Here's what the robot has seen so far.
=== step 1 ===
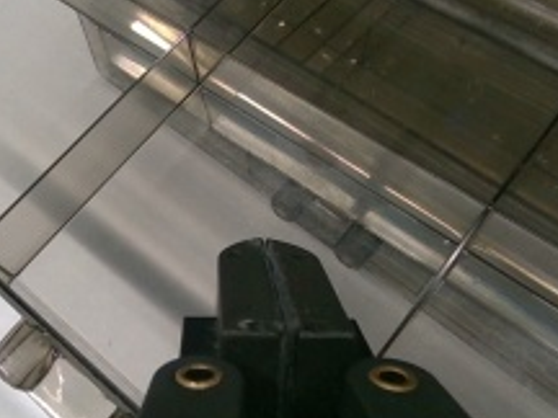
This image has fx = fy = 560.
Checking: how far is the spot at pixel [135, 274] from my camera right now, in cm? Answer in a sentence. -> I'd estimate 18.7 cm.
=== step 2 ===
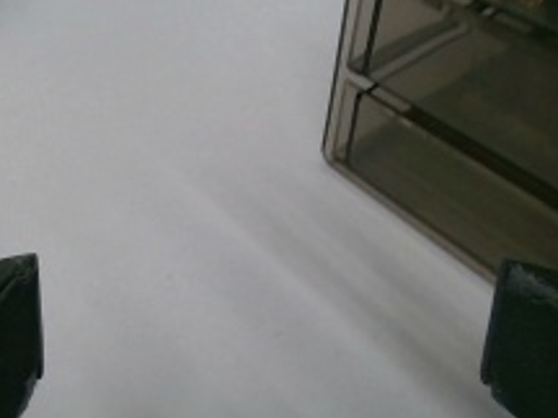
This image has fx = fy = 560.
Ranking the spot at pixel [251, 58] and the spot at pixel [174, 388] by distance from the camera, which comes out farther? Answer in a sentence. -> The spot at pixel [251, 58] is the farther one.
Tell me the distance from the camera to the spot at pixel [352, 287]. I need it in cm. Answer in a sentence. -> The depth is 16.5 cm.
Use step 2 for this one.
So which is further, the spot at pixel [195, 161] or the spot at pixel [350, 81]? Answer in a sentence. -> I'd go with the spot at pixel [195, 161].
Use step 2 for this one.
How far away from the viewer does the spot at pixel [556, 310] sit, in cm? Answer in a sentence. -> That's 8.5 cm.
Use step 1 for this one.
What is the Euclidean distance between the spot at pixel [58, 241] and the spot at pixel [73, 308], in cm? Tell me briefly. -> Approximately 2.7 cm.
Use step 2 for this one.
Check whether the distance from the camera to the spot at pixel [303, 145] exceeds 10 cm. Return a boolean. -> true
